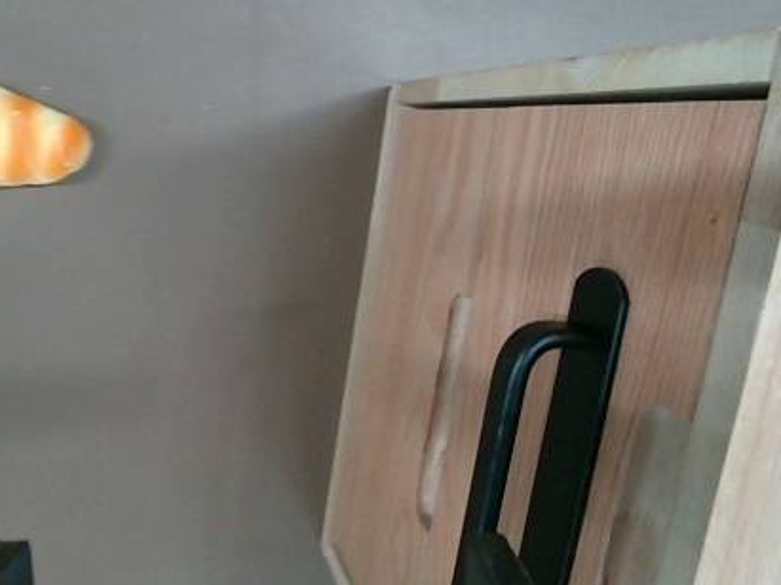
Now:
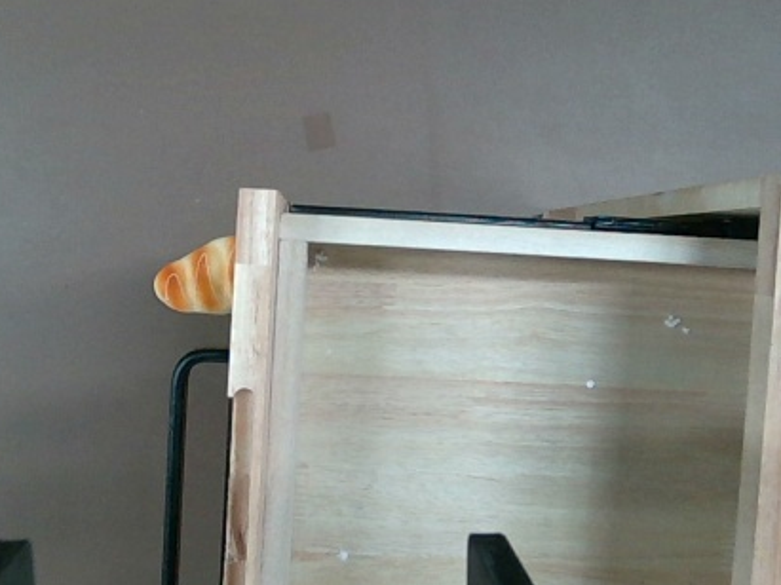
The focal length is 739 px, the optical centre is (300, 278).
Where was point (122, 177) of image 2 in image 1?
out of view
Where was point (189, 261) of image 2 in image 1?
out of view
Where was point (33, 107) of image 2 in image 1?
out of view
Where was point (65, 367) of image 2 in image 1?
out of view
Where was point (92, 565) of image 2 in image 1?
out of view
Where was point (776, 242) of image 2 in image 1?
out of view
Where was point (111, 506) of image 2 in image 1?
out of view
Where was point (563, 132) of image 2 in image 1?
out of view
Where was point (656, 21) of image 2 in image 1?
out of view
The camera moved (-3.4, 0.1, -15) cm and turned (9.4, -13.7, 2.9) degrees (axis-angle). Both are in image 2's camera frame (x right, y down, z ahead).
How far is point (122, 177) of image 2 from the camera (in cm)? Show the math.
Same point in image 1: out of view, so can't triangulate
Depth by eye ≈ 62.8 cm
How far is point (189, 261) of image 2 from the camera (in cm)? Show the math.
Same point in image 1: out of view, so can't triangulate
Depth by eye ≈ 59.9 cm
